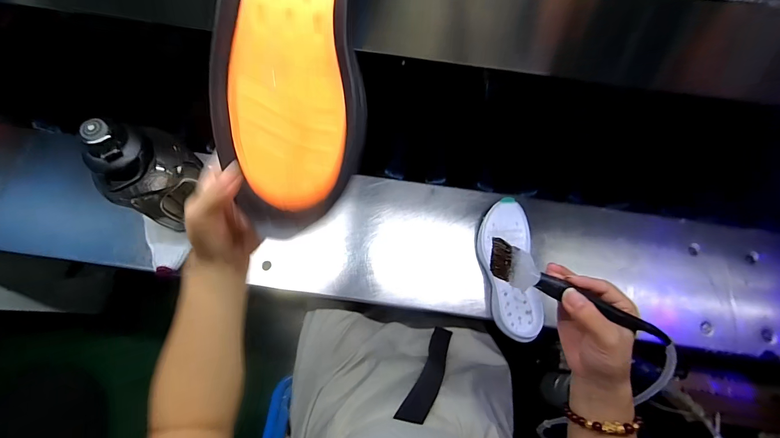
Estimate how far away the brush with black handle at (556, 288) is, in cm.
30.0
